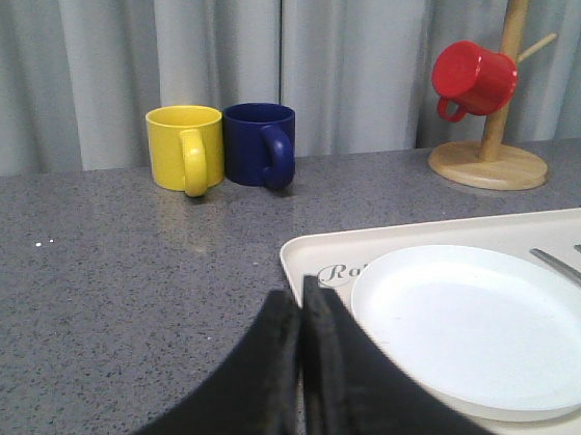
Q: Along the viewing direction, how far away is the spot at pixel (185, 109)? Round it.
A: 0.64 m.
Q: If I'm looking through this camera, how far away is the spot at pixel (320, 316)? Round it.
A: 0.10 m.
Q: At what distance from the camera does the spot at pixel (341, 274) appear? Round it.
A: 0.45 m.
